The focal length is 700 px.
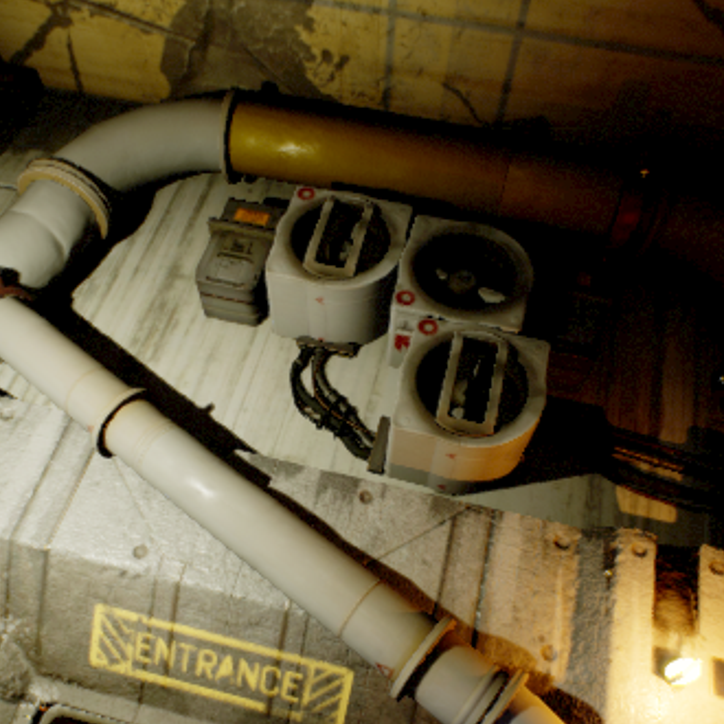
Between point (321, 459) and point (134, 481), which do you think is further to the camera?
point (321, 459)

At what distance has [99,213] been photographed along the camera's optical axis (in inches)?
195

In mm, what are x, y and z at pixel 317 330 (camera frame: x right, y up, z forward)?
(-307, 189, 4795)

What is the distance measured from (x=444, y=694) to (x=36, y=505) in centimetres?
247

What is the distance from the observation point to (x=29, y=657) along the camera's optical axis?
12.4 feet

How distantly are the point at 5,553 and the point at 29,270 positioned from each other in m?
1.82

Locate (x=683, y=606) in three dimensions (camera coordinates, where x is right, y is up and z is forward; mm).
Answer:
(1674, -1283, 3557)

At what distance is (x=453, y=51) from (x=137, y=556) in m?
4.05

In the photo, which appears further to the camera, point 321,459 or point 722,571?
point 321,459

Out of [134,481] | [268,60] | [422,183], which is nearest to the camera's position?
[134,481]

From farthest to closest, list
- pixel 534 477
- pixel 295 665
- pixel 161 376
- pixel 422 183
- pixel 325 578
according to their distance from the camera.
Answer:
pixel 422 183 → pixel 161 376 → pixel 534 477 → pixel 295 665 → pixel 325 578

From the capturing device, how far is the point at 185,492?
3.63 metres

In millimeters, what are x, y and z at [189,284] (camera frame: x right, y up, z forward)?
(-1262, 540, 5223)

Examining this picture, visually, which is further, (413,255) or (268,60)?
(268,60)

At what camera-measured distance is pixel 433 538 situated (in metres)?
3.81

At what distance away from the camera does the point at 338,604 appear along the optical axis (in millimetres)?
3231

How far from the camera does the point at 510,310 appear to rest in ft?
14.2

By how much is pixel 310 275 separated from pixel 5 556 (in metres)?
2.42

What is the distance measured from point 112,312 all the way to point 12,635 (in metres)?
2.29

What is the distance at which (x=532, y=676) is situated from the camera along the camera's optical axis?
3.40m

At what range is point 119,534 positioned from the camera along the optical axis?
377 centimetres

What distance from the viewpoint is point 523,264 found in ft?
15.0

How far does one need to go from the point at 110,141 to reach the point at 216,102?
0.81 meters
